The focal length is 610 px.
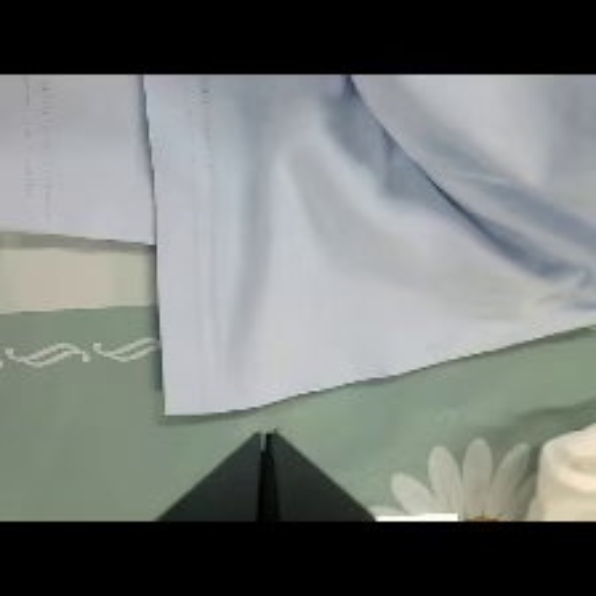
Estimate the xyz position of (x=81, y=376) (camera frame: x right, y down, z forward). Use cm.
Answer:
(-7.9, 2.0, 27.0)

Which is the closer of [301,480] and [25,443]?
[301,480]

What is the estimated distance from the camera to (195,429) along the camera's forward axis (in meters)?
0.28

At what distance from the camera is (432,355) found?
0.29m

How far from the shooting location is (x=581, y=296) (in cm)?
28.9

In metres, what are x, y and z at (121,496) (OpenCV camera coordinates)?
(-0.065, 0.078, 0.288)

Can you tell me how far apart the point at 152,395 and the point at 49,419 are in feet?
0.16

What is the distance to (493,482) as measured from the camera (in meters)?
0.31

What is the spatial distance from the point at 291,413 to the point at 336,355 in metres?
0.04

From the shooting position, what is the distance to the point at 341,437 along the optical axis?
0.29 metres

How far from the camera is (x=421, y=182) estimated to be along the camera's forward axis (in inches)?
10.56

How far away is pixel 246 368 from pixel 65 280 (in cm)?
8.7

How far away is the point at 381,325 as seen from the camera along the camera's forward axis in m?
0.28

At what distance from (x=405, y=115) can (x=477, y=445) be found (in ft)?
0.53

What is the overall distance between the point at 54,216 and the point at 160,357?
74mm

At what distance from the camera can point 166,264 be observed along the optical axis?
26.0cm

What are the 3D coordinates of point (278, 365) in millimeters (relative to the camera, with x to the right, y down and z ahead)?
(9, 16, 278)

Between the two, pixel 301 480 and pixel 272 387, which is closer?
pixel 301 480

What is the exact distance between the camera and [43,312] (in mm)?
260

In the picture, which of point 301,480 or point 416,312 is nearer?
point 301,480

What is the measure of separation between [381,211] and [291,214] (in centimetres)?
4.0
